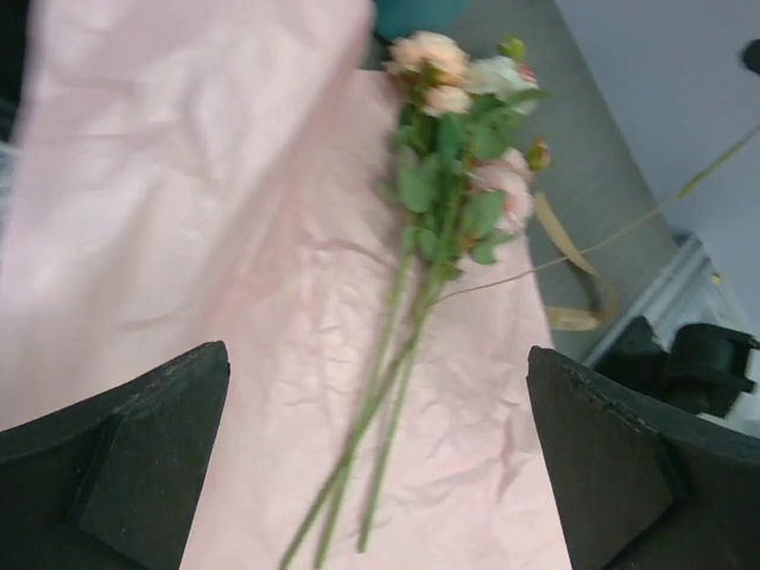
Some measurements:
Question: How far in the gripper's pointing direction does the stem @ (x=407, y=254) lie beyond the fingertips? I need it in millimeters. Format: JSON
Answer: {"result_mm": 244}

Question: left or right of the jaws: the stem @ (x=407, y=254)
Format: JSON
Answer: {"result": "right"}

